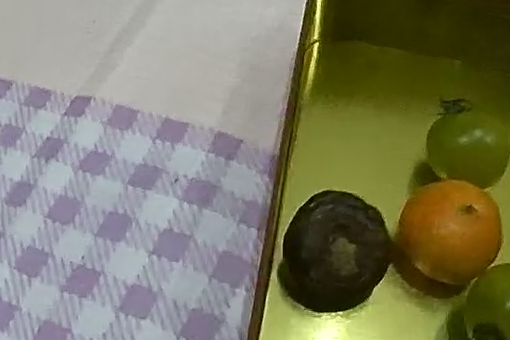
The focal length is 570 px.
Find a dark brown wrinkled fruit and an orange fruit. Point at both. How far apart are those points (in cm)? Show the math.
Dark brown wrinkled fruit: at (335, 246), depth ≈ 19.6 cm
Orange fruit: at (448, 233), depth ≈ 19.1 cm
Gap across the image ≈ 4.2 cm
Depth gap = 19.6 - 19.1 = 0.5 cm
Total distance = sqrt(gap across the image^2 + depth gap^2) = sqrt(4.2^2 + 0.5^2) = 4.2 cm
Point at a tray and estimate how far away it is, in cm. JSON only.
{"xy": [387, 45], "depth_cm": 27.3}
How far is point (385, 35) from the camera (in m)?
0.267
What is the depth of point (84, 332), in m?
0.212
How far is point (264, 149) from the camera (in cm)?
24.9
